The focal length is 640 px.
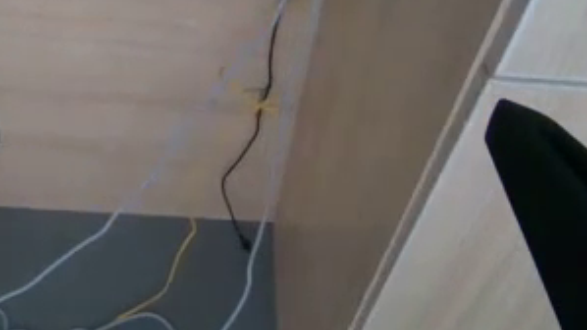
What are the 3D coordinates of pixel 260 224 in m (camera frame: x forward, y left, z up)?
(1.296, 0.067, -0.120)

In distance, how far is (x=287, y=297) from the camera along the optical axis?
1.067m

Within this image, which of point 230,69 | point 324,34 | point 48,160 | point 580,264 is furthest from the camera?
point 48,160

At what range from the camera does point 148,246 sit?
1.229 meters

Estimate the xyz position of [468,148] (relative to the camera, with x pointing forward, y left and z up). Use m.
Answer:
(0.486, -0.120, 0.011)

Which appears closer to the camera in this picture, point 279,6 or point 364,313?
point 364,313

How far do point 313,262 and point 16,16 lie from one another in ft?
1.825

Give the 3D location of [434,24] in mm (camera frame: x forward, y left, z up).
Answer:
(522, -106, 106)

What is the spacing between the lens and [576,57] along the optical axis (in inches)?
16.94

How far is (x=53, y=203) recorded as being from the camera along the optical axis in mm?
1249

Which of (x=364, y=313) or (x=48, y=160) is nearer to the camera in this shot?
(x=364, y=313)

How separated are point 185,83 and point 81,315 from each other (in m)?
0.448

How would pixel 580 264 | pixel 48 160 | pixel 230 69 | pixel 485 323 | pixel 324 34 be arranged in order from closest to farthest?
pixel 580 264 → pixel 485 323 → pixel 324 34 → pixel 230 69 → pixel 48 160

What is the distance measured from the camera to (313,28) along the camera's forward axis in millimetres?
967

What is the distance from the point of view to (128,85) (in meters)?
1.041

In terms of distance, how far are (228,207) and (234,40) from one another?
0.349 meters

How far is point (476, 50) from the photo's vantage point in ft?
1.471

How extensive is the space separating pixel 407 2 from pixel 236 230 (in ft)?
2.529

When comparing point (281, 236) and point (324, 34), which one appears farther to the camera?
point (281, 236)

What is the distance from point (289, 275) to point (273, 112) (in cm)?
26.3

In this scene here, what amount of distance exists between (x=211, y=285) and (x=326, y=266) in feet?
1.433

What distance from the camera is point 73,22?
3.104 ft

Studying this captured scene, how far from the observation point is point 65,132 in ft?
3.636
